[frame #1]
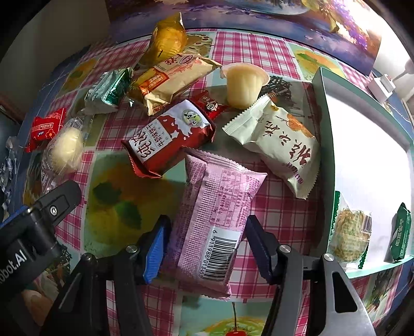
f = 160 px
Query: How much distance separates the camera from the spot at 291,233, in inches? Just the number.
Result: 4.7
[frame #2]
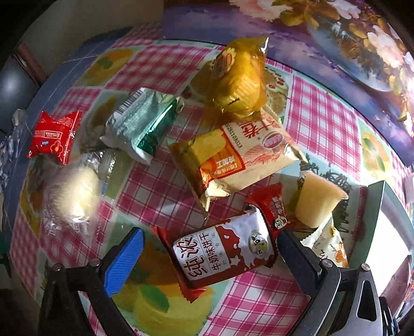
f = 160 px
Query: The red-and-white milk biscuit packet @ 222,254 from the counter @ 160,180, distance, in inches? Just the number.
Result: 3.1
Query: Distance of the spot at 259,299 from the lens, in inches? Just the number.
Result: 4.2
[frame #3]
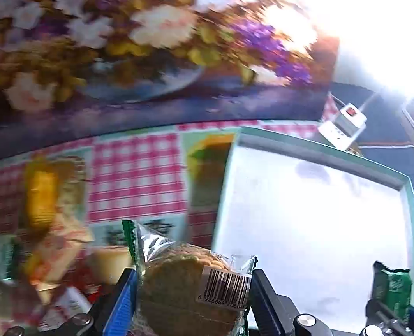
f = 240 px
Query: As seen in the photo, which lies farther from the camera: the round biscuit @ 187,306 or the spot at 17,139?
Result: spot at 17,139
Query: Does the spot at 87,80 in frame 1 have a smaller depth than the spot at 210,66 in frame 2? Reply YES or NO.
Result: NO
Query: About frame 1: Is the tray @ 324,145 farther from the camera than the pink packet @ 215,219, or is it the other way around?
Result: tray
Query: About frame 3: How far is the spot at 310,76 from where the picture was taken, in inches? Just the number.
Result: 12.3
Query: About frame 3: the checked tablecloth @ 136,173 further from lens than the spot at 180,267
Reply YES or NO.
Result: YES
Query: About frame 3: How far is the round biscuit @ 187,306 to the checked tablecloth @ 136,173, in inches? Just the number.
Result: 8.8
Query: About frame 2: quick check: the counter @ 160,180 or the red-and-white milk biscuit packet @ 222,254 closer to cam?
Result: red-and-white milk biscuit packet
